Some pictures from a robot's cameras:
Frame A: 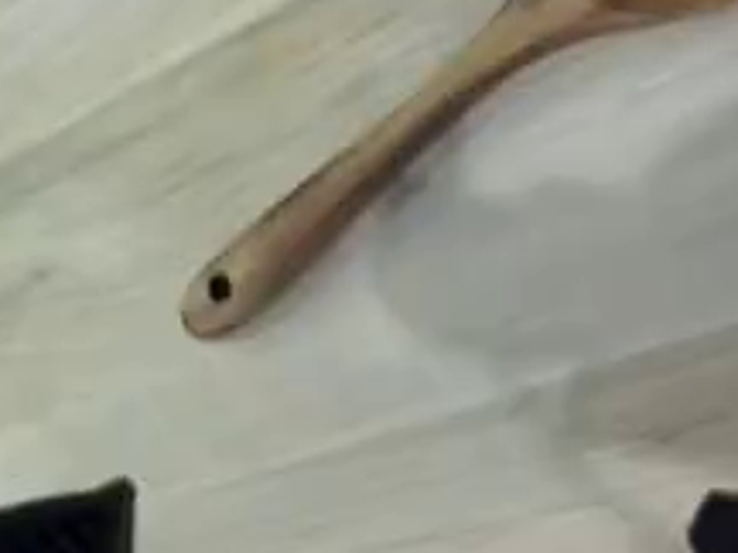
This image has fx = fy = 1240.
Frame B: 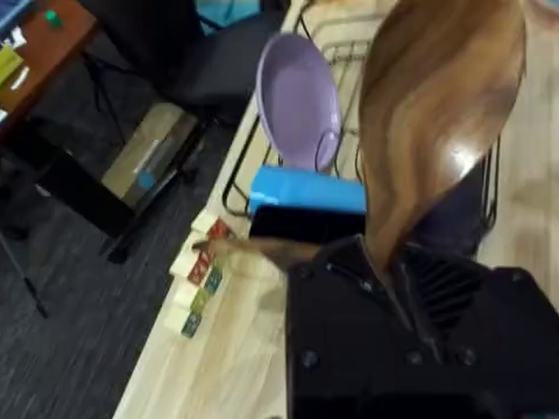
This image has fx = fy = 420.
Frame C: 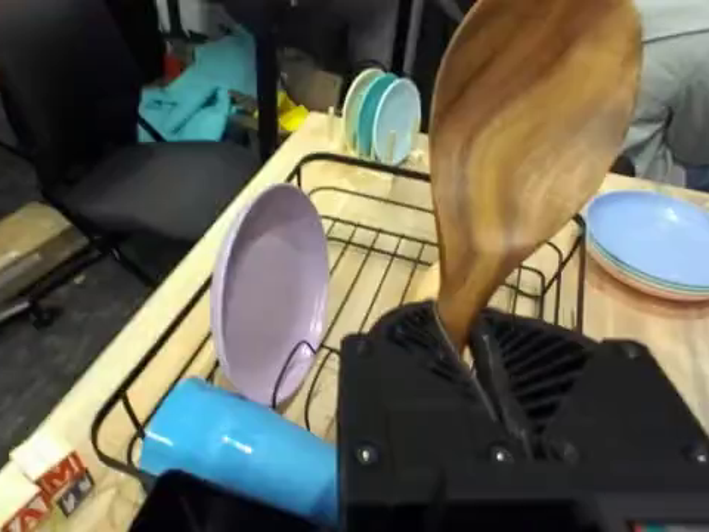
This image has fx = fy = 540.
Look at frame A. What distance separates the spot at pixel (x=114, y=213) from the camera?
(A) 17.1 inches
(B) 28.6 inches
A
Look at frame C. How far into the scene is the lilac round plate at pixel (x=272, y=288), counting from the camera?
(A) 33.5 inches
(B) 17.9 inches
B
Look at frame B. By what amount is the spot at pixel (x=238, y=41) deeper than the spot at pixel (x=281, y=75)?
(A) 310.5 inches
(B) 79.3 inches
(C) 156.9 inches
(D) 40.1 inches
D
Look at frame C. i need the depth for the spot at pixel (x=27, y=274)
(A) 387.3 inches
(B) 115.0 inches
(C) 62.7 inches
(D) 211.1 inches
C
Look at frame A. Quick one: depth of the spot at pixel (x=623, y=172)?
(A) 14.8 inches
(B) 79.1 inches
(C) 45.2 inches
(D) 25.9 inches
A
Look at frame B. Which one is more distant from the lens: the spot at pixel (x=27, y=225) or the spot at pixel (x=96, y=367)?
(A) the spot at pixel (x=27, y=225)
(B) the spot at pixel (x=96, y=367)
A
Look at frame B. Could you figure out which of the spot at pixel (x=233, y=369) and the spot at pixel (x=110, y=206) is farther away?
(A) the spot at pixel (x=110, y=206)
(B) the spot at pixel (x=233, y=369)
A
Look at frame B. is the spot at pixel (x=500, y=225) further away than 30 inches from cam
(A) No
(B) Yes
A
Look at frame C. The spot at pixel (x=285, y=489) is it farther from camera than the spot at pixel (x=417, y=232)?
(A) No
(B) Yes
A
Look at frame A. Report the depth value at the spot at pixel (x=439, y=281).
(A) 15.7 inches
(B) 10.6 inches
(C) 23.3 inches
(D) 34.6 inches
A
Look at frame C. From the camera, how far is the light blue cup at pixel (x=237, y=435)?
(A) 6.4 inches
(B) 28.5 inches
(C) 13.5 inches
C
